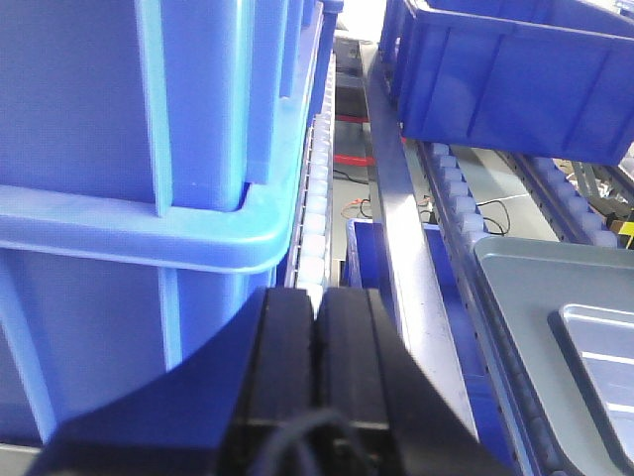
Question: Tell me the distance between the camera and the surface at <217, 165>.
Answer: about 0.187 metres

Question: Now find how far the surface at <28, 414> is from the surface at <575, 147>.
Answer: about 0.692 metres

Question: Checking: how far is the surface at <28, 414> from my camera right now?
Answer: about 0.273 metres

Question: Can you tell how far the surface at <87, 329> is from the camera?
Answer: about 0.225 metres

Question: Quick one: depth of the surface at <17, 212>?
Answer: about 0.174 metres

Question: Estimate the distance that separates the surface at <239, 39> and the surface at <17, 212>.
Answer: about 0.099 metres

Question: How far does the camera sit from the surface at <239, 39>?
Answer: about 0.169 metres

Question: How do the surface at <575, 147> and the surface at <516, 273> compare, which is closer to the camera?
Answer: the surface at <516, 273>

